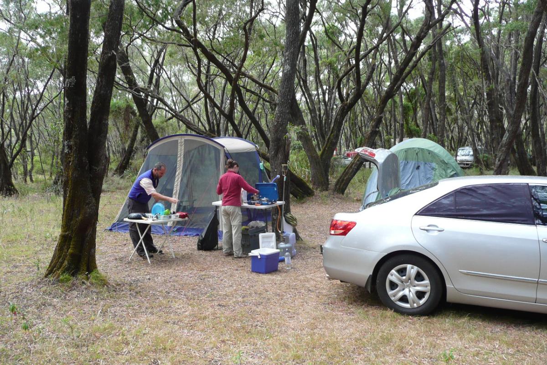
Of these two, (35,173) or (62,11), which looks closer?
(62,11)

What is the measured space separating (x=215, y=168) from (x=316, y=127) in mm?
11288

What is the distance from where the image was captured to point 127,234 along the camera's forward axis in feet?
31.3

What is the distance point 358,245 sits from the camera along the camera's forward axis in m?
4.83

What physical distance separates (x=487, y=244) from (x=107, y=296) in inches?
162

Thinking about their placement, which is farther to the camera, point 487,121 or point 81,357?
point 487,121

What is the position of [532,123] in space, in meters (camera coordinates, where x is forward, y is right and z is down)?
(15.78, 9.17, -2.07)

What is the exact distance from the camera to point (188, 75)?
30.8 meters

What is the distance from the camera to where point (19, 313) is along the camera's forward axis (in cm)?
445

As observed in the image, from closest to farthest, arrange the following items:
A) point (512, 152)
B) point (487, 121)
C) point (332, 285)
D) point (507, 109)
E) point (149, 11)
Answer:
1. point (332, 285)
2. point (149, 11)
3. point (507, 109)
4. point (512, 152)
5. point (487, 121)

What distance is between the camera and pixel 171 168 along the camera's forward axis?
9742 mm

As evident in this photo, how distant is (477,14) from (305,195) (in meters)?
7.38

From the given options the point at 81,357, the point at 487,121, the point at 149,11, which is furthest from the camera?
the point at 487,121

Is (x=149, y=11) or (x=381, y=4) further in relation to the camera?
(x=381, y=4)

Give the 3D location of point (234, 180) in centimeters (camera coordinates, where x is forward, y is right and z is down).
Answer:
(757, -65, -3)

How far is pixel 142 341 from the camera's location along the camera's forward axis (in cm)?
397

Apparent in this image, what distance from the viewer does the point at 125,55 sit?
44.0 ft

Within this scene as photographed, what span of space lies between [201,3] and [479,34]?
8458 mm

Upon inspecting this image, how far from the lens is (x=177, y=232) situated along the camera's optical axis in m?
9.52

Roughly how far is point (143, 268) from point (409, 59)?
1077 cm

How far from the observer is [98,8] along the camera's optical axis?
38.4ft

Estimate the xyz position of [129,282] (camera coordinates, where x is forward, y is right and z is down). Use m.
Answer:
(5.91, -1.91, 1.32)

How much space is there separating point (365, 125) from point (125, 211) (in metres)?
27.4
